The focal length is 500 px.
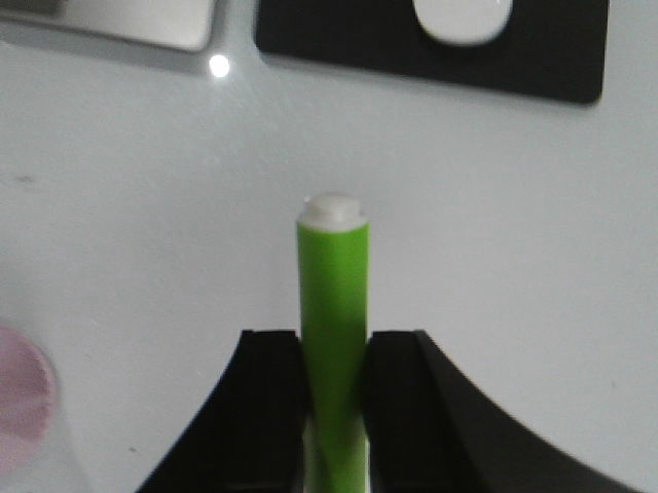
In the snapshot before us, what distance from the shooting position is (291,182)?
0.30 metres

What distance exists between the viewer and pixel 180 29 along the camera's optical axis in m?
0.30

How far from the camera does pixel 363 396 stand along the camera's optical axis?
4.23 inches

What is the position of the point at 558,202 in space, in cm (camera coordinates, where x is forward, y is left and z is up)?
(30.1, -13.8, 1.9)

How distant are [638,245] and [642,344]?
0.06 m

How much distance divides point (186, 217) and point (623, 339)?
0.852 ft

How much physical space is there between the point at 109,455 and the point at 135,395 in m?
0.03

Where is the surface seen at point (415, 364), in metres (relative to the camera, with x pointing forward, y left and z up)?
(0.102, -0.018, -0.026)

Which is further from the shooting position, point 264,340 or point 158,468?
point 264,340

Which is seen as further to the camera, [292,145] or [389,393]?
[292,145]

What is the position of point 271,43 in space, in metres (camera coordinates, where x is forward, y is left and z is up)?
(0.307, 0.033, 0.115)

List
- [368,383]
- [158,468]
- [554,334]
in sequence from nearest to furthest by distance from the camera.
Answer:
[158,468] < [368,383] < [554,334]

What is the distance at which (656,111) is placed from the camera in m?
0.31

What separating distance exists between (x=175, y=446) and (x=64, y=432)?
240 millimetres

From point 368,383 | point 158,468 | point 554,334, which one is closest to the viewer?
point 158,468

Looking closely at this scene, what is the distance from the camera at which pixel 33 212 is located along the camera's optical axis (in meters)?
0.29

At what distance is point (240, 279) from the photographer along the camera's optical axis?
290 mm

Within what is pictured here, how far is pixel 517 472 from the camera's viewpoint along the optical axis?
0.228 ft

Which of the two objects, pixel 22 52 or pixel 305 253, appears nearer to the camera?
pixel 305 253

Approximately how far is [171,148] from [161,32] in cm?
6.7

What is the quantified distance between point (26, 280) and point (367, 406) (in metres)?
0.26

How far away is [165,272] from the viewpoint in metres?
0.29

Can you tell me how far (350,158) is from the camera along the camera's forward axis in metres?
0.30
